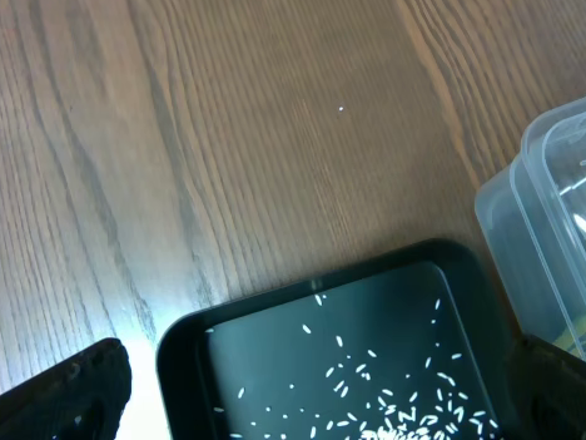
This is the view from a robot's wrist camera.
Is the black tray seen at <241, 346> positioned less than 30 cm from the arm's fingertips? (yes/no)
Yes.
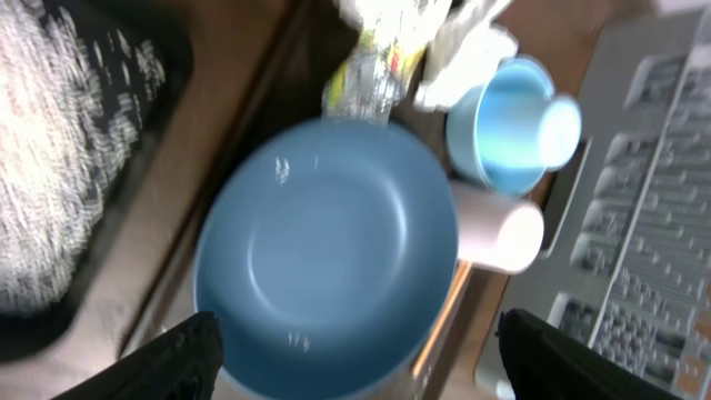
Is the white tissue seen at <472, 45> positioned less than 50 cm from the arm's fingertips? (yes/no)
Yes.
